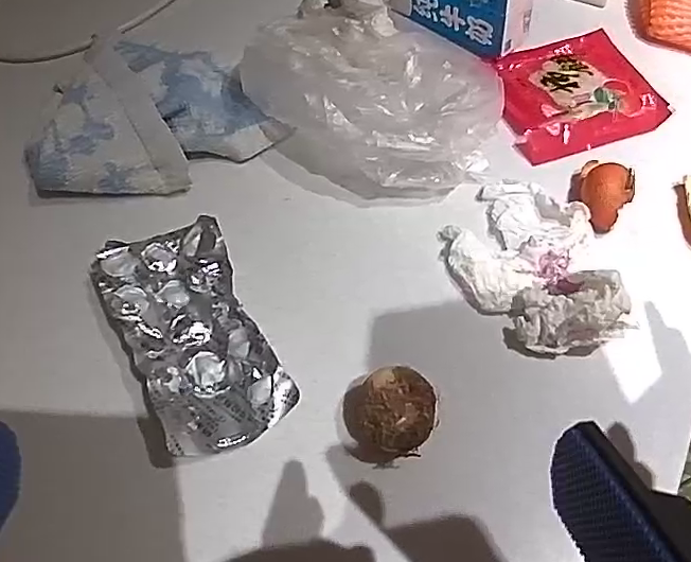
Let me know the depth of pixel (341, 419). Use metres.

Somewhere near 0.281 m.

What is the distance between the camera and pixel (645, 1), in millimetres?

Depth: 437 mm.

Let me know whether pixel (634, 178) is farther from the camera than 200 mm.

Yep.

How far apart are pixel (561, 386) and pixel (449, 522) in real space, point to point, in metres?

Close to 0.083 m.

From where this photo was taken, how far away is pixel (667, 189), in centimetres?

Depth: 35.7 cm.

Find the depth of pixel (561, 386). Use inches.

Pixel (561, 386) sits about 11.4 in away.

